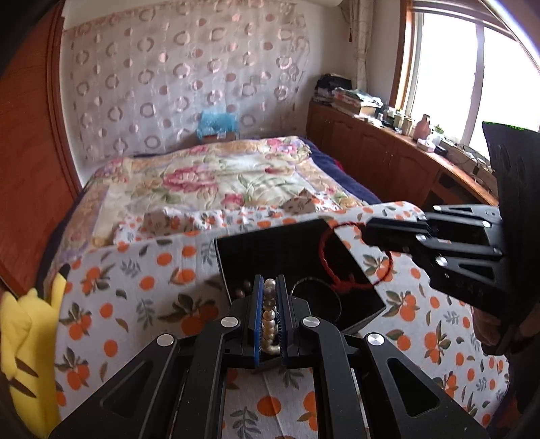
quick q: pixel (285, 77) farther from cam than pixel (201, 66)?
yep

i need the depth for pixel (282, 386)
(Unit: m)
0.15

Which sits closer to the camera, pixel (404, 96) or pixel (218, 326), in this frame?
pixel (218, 326)

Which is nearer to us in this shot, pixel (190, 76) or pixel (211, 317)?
pixel (211, 317)

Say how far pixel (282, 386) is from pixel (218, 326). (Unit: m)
0.13

